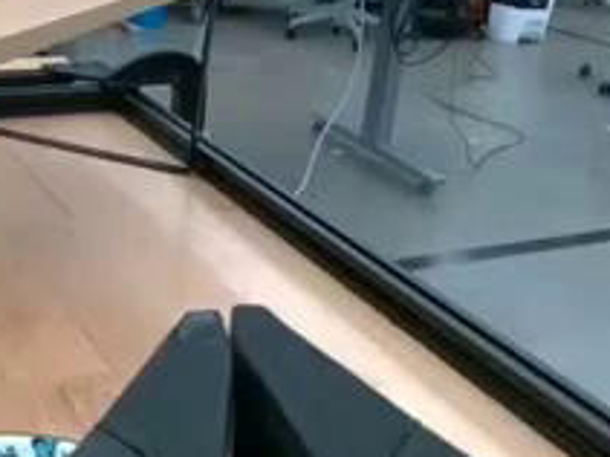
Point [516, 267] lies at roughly 2.751 meters from the camera.
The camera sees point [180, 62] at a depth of 0.806 meters.
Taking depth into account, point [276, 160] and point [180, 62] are 2.491 meters apart.
